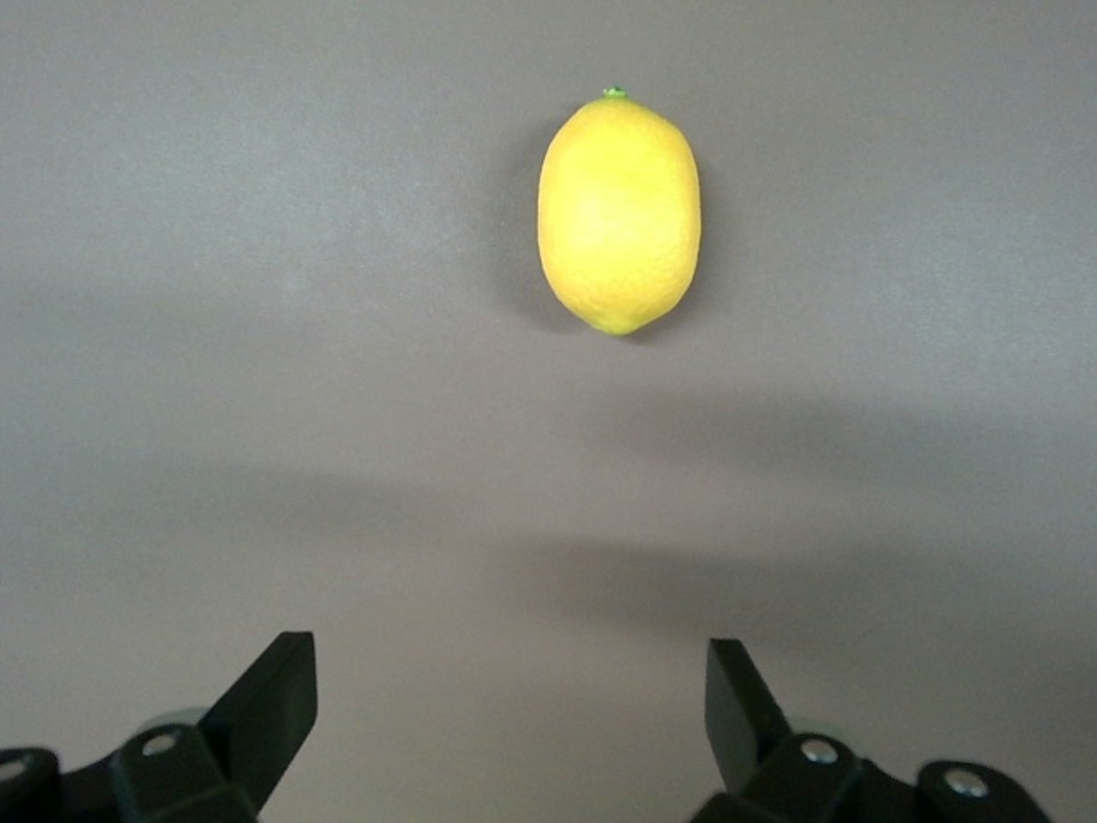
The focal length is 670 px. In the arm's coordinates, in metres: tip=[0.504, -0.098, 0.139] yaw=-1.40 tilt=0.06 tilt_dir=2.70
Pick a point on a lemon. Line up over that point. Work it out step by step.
Lemon: pixel (619, 196)
Going straight down, the gripper lands at: (541, 511)
Gap right in the picture ≈ 0.033 m
Gap up in the picture ≈ 0.128 m
Picture right, in the arm's axes = (cos(yaw), sin(yaw)) = (cos(-1.40), sin(-1.40)) = (0.170, -0.985)
Picture up, in the arm's axes = (-sin(yaw), cos(yaw)) = (0.985, 0.170)
Move = gap right × picture right + gap up × picture up = 0.033 × (0.170, -0.985) + 0.128 × (0.985, 0.170) = (0.132, -0.011) m
Target = tip + move = (0.504, -0.098) + (0.132, -0.011) = (0.636, -0.109) m
Length of the move = √(0.132² + (-0.011)²) = 0.132 m
Lined up already (within 0.02 m)? 0.132 ≥ 0.02, so no
